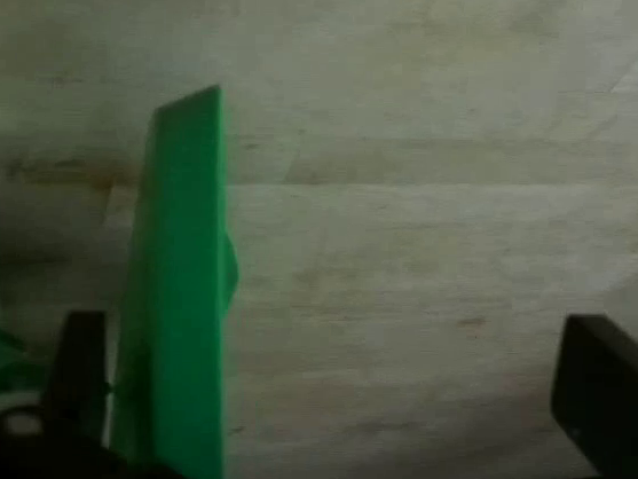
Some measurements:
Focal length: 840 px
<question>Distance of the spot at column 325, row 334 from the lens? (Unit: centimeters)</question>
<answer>38.5 centimeters</answer>
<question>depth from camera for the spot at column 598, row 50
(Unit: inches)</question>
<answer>11.1 inches</answer>
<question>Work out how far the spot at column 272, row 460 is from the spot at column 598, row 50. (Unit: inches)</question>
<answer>12.1 inches</answer>
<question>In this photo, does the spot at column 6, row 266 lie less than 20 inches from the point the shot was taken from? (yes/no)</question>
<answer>Yes</answer>
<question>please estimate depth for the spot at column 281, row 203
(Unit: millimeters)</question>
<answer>298 millimeters</answer>
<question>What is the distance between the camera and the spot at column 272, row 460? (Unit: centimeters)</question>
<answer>49.6 centimeters</answer>
